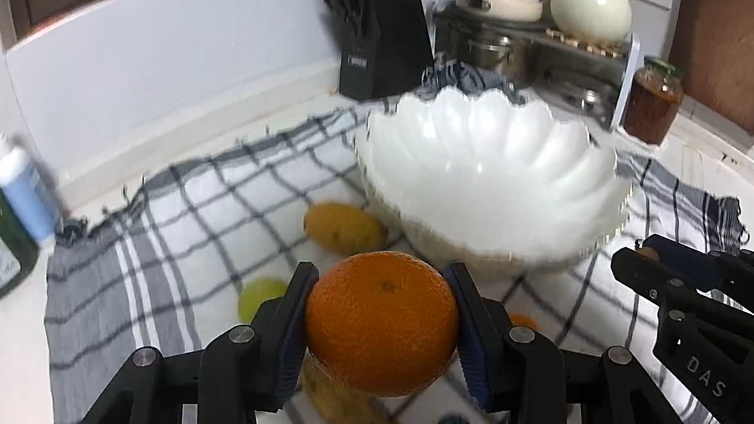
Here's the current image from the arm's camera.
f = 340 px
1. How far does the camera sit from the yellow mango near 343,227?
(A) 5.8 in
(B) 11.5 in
B
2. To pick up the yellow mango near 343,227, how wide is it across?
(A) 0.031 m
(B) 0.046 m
B
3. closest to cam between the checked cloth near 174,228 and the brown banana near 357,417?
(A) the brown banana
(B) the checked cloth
A
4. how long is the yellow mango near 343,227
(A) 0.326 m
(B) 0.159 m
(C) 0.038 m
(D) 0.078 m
D
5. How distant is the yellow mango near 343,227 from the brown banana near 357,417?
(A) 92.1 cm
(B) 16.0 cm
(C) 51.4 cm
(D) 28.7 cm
B
